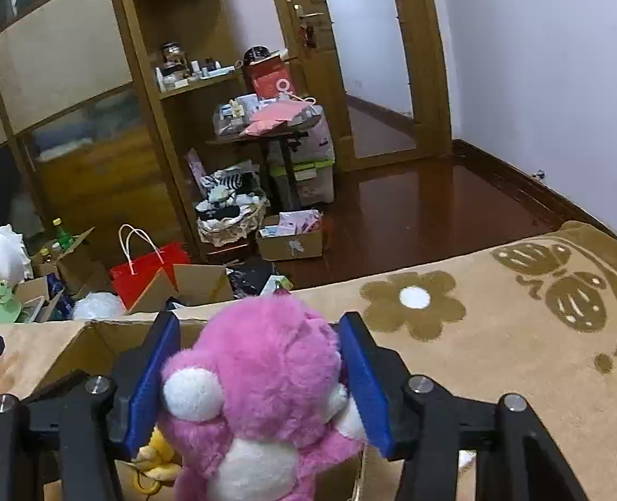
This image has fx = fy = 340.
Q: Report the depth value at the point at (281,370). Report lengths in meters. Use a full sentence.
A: Looking through the camera, the point at (281,370) is about 0.086 m away.
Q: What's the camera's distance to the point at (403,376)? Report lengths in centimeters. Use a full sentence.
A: The distance from the camera to the point at (403,376) is 8.3 cm.
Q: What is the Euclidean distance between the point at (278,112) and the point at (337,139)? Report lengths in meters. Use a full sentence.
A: Taking depth into account, the point at (278,112) and the point at (337,139) are 0.847 m apart.
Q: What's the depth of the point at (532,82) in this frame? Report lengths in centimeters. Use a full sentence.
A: Along the camera's viewing axis, the point at (532,82) is 111.6 cm out.
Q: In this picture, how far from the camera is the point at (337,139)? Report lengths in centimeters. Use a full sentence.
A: The point at (337,139) appears at a camera distance of 184.8 cm.
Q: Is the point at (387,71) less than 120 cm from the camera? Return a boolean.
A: False
